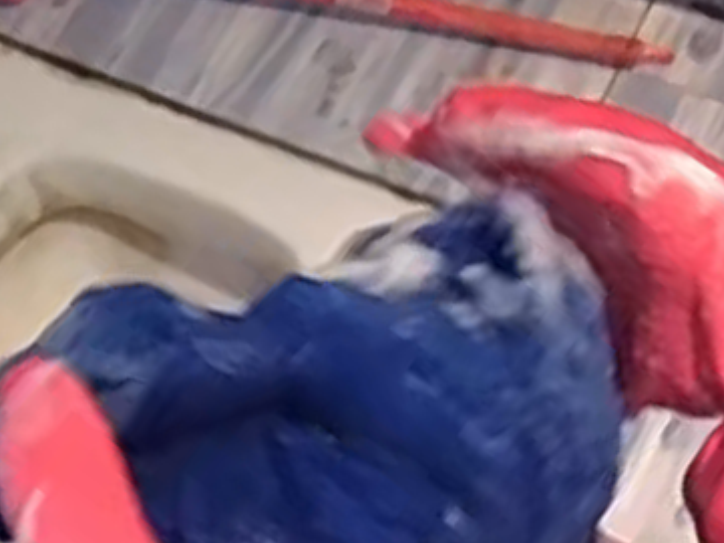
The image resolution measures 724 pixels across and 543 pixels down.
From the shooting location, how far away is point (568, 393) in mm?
427

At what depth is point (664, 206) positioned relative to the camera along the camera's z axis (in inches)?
18.21

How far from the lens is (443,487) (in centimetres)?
40.4

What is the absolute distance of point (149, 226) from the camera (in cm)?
99.9

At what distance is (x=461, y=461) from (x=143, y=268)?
2.214ft

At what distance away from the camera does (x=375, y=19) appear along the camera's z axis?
3.216ft

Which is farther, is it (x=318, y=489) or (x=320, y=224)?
(x=320, y=224)

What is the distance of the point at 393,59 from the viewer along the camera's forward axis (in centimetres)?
98.0

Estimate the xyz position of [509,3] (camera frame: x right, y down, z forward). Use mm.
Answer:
(97, -175, 990)

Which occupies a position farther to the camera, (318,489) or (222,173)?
(222,173)

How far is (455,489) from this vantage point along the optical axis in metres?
0.407

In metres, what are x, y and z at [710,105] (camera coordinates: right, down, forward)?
(0.219, -0.104, 0.948)

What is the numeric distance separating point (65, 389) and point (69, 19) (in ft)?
2.210

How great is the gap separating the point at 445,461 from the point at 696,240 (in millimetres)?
114

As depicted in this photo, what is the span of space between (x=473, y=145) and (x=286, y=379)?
0.135 m

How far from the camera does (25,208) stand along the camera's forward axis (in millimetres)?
980

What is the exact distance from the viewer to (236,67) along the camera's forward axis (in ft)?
3.291

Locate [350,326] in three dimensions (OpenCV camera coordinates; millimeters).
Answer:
(-3, 15, 410)

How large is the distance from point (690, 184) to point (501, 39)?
0.527 metres

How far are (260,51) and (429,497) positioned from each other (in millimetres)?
644
